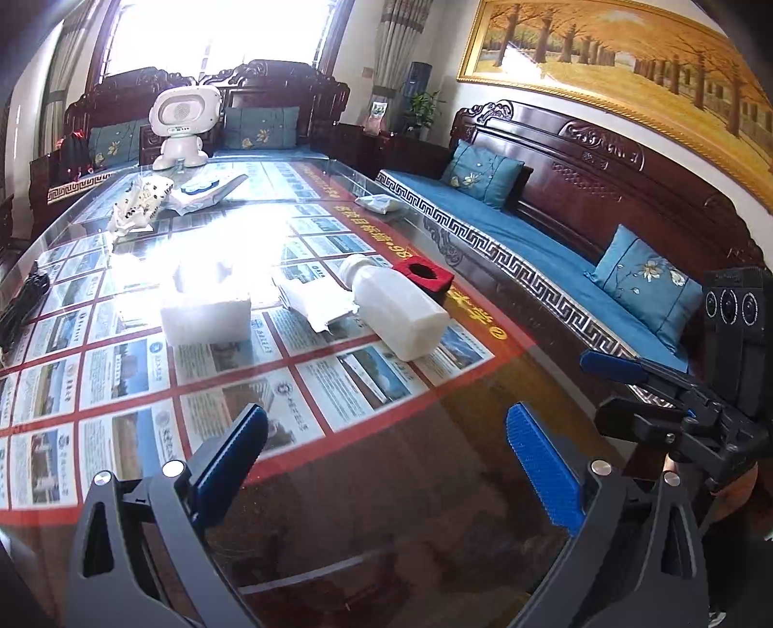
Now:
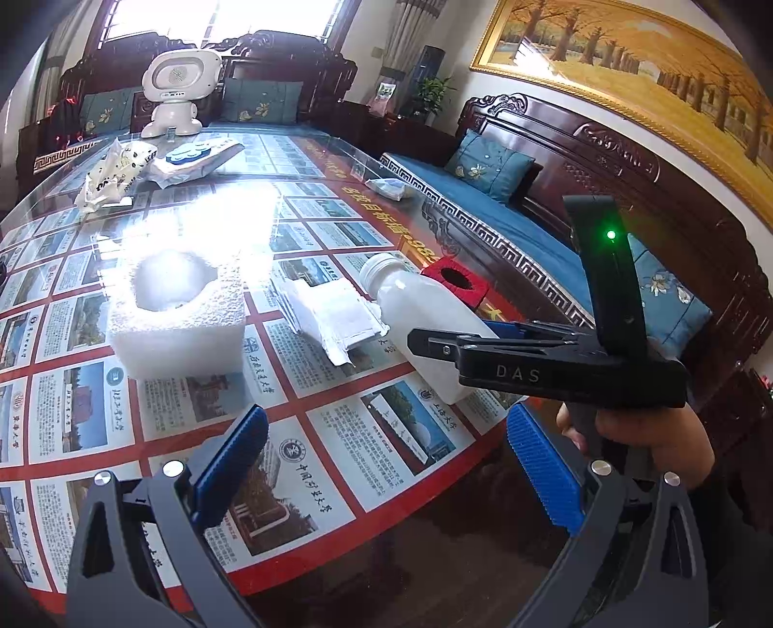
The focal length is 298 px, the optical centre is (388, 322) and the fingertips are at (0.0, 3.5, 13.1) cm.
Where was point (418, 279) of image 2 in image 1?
[381, 271]
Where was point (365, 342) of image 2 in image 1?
[342, 319]
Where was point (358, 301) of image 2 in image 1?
[338, 291]
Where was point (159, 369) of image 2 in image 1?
[190, 338]
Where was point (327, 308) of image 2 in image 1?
[314, 297]
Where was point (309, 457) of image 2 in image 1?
[295, 393]
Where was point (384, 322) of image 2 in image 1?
[355, 304]
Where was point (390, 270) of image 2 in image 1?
[360, 266]
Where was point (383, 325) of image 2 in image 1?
[354, 305]
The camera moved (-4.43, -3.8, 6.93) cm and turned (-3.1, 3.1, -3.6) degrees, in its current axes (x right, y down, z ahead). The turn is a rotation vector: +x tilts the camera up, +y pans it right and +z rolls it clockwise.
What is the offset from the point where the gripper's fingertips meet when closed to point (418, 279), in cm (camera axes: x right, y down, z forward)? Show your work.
Match in image 1: (381, 271)
Lens distortion: small
With the camera's turn undone = (381, 271) rotated by (3.1, -3.1, 3.6) degrees = (368, 253)
Disparity in x = 368 − 418 = -50 px
Pixels from centre = 368 − 388 = -20 px
Depth = (focal length × move right − pixels from centre × move ahead) / disparity = (298 × (-4.43) − (-20) × 6.93) / (-50) = (-1320.14 − (-138.6)) / (-50) = -1181.54 / (-50) = 23.6 cm
Right of the camera = (x − centre x) × depth / focal length = (418 − 388) × 23.6 / 298 = 2.4 cm
Down from the camera = (y − centre y) × depth / focal length = (279 − 322) × 23.6 / 298 = -3.4 cm
From the fingertips = (right, down, depth) − fingertips = (2.4, -3.4, 23.6) − (0.0, 3.5, 13.1) = (2.4, -6.9, 10.5) cm
Between the fingers? no
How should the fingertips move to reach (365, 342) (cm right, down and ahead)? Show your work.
Match in image 1: (342, 319)
Lens distortion: small
With the camera's turn undone = (342, 319) rotated by (3.1, -3.1, 3.6) degrees = (326, 299)
Disparity in y = 299 − 342 = -43 px
Pixels from centre = 299 − 322 = -23 px
Depth = (focal length × move down − pixels from centre × move ahead) / disparity = (298 × (-3.8) − (-23) × 6.93) / (-43) = (-1132.4 − (-159.39)) / (-43) = -973.01 / (-43) = 22.6 cm
Right of the camera = (x − centre x) × depth / focal length = (365 − 388) × 22.6 / 298 = -1.7 cm
Down from the camera = (y − centre y) × depth / focal length = (342 − 322) × 22.6 / 298 = 1.5 cm
From the fingertips = (right, down, depth) − fingertips = (-1.7, 1.5, 22.6) − (0.0, 3.5, 13.1) = (-1.7, -2.0, 9.5) cm
Between the fingers? no
